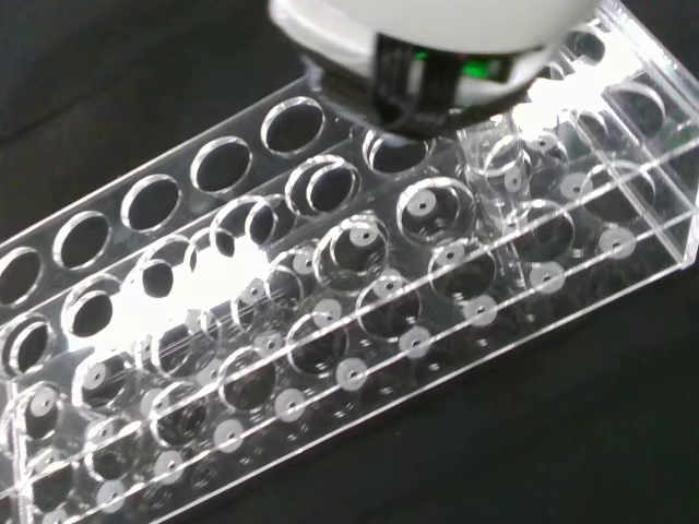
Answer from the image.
Question: Answer this for the image: pixel (203, 483) closer to the camera than pixel (296, 105)?
Answer: No.

Question: Measure how much further back pixel (284, 439) is relative to pixel (671, 194). Reply in plain English.
Answer: 4.5 cm behind.

Question: Is pixel (521, 473) nearer the camera than pixel (626, 64) is?
Answer: No.

Question: Say the depth of pixel (618, 261). Reply in plain English.
Answer: It's roughly 21.5 cm from the lens.

Question: Give the 3D distance separating pixel (618, 261) and pixel (671, 194). Reply in plain English.
Answer: My estimate is 3.7 cm.

Question: How far is pixel (296, 105) located from pixel (626, 64)? Reply in plain English.
Answer: approx 9.1 cm

Question: I want to know how far pixel (203, 483) is from pixel (284, 439). Reply in plain English.
Answer: It comes to 3.2 cm.

